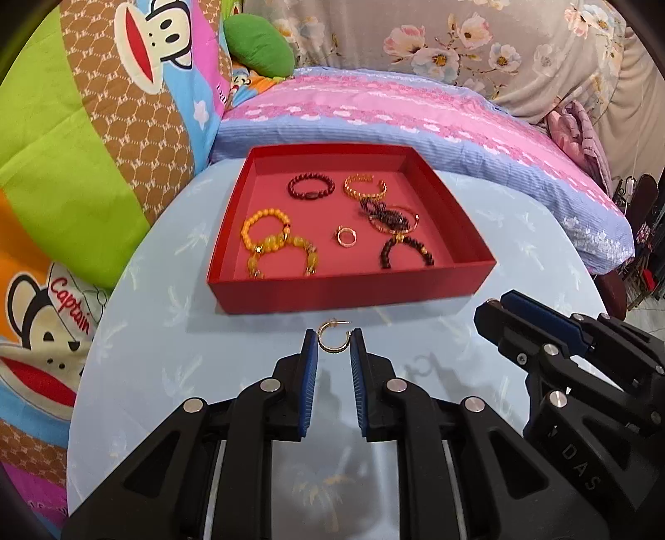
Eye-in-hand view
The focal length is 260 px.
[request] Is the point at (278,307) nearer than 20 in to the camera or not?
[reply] yes
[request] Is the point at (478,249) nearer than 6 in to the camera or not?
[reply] no
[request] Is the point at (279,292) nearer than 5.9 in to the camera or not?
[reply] no
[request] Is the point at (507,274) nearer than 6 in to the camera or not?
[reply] no
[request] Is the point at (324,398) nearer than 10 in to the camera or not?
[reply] yes
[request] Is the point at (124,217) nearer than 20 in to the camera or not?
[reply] yes
